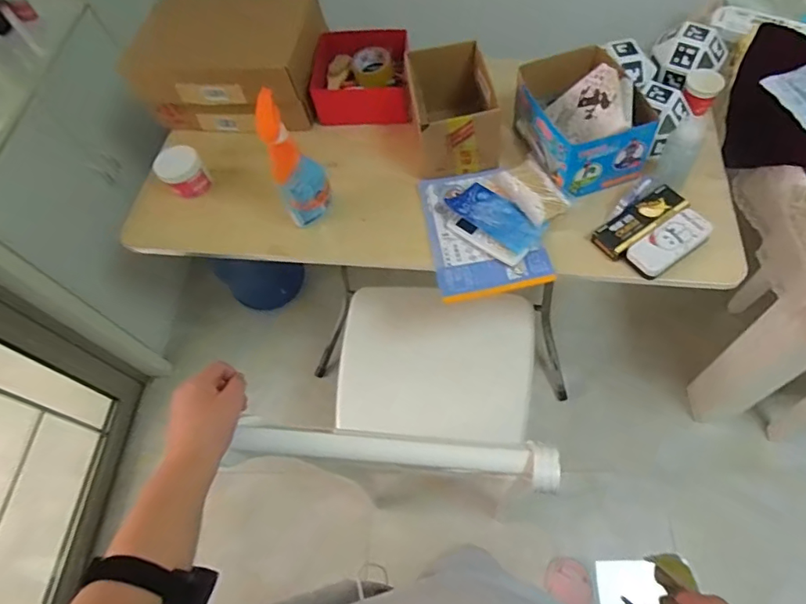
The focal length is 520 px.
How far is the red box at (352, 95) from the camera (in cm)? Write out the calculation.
Opposite edges: (308, 85), (407, 85)
Real span ≈ 22.5 cm
Span in the image = 407 - 308 = 99 px
Distance from the camera = focal length × real span / span in the image = 520 × 22.5 / 99 = 118.2 cm
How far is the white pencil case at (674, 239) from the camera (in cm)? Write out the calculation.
Opposite edges: (635, 269), (705, 218)
Real span ≈ 15.5 cm
Span in the image = √((705 - 635)² + (269 - 218)²) = 87 px
Distance from the camera = focal length × real span / span in the image = 520 × 15.5 / 87 = 92.6 cm
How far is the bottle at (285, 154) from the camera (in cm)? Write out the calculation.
Opposite edges: (262, 87), (320, 219)
Real span ≈ 25.3 cm
Span in the image = √((320 - 262)² + (219 - 87)²) = 144 px
Distance from the camera = focal length × real span / span in the image = 520 × 25.3 / 144 = 91.4 cm
